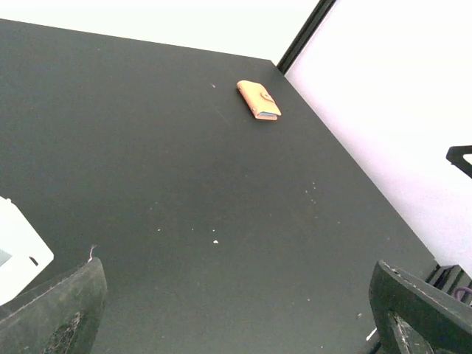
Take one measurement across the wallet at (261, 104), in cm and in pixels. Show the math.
Real size ≈ 11.3 cm
Endpoints: (247, 80), (271, 120)
Apparent size = √((271 − 247)² + (120 − 80)²) = 47 px
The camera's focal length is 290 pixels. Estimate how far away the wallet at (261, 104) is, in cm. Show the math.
Depth = focal length × real size / apparent size = 290 × 11.3 / 47 = 69.7 cm
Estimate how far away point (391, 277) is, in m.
0.08
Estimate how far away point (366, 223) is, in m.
0.60
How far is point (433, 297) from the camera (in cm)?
6.9
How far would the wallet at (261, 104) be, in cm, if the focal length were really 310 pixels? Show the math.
Depth = focal length × real size / apparent size = 310 × 11.3 / 47 = 74.5 cm
